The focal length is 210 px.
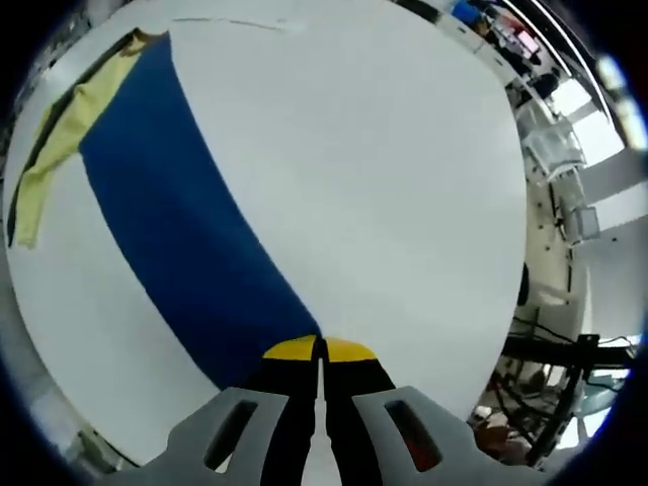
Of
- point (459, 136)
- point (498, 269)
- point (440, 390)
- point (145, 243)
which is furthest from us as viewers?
point (459, 136)

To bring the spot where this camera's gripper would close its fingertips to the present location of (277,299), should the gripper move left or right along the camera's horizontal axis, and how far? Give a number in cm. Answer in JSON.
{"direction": "left", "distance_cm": 3.8}

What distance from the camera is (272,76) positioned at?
16.2 centimetres

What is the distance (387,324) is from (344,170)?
0.393 feet

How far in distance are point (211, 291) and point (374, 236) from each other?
0.118 metres

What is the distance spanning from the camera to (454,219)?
0.175m

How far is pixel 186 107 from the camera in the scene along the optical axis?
134 mm

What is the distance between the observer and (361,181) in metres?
0.159

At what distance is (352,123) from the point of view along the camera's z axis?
168 mm

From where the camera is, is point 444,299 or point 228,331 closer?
point 228,331

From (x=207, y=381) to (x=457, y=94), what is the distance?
0.464 metres

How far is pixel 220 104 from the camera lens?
0.146 meters

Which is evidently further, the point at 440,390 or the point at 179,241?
the point at 440,390

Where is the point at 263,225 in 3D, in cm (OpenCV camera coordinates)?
(-3.7, -1.2, 13.8)

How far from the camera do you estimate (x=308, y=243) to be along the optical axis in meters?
0.143

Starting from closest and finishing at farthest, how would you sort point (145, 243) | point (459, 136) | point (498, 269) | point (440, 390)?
point (145, 243), point (440, 390), point (498, 269), point (459, 136)

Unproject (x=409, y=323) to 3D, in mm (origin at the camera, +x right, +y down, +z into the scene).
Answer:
(69, 62, 149)

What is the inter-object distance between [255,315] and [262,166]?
0.103 meters

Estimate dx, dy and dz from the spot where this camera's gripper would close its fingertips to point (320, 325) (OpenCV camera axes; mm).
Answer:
(-11, -1, 8)

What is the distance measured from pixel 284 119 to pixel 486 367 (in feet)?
1.085

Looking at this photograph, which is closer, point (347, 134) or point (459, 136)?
point (347, 134)

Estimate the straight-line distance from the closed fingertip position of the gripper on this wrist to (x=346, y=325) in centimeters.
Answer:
1.3

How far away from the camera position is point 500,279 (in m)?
0.181

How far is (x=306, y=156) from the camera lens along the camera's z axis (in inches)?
6.03

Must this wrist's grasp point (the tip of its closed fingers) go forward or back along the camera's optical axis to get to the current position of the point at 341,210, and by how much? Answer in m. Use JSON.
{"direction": "forward", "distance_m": 0.024}

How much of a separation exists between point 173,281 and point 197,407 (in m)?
0.097

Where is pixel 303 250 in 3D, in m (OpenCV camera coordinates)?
(-0.011, 0.004, 0.141)
